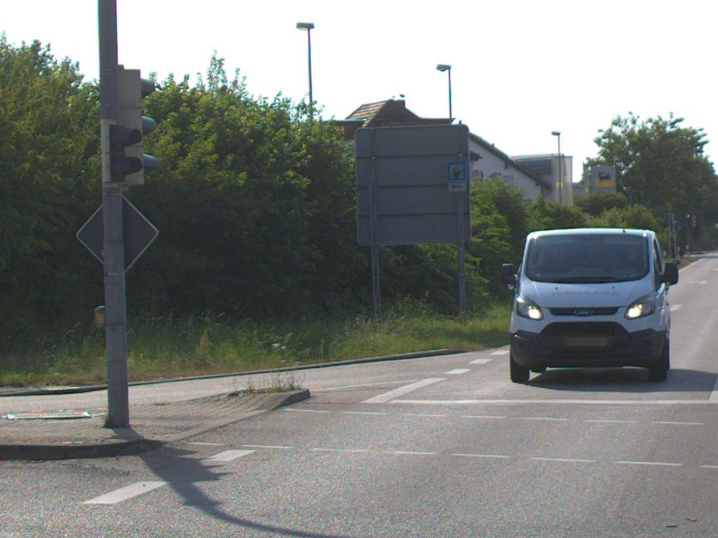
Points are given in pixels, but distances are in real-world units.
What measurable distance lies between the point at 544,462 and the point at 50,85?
28210 mm

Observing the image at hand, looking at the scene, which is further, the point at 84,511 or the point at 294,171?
the point at 294,171

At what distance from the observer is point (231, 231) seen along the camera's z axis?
1777 inches

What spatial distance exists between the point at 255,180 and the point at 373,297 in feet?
37.0

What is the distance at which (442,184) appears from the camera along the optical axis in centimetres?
4813

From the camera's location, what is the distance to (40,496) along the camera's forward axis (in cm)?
1512

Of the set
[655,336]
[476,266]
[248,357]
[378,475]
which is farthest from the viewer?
[476,266]

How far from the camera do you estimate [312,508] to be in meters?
13.9

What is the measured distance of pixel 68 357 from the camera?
33.8 metres

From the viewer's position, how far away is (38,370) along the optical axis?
32555 mm

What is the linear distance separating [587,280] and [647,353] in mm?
1269

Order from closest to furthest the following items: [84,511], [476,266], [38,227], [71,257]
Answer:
1. [84,511]
2. [38,227]
3. [71,257]
4. [476,266]

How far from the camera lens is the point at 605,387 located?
26.3 m

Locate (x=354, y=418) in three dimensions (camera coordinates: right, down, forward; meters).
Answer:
(-0.04, 1.46, 21.97)

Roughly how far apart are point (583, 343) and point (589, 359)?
207 millimetres

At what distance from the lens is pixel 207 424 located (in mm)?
21261

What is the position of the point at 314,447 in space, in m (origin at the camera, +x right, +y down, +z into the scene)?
(-0.37, 1.48, 18.72)

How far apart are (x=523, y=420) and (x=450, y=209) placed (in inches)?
1073

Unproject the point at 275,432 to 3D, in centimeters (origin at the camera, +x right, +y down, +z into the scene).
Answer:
(-76, 148, 2041)

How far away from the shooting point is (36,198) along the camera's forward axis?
39936mm

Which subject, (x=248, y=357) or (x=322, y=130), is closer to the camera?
(x=248, y=357)

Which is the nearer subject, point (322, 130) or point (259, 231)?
point (259, 231)

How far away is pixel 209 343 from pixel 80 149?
481 cm
